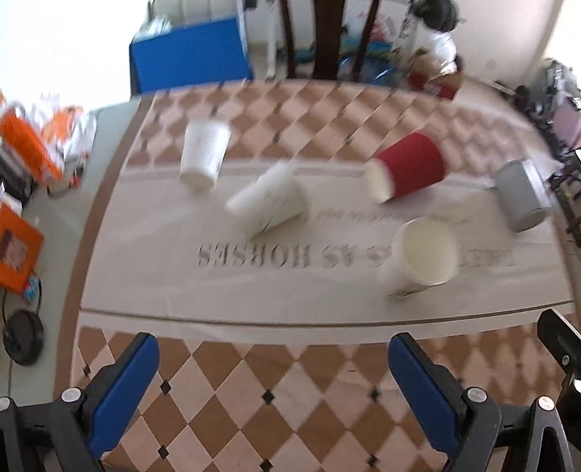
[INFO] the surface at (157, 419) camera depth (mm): 256
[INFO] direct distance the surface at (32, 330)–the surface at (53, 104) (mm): 511
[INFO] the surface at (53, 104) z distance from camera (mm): 438
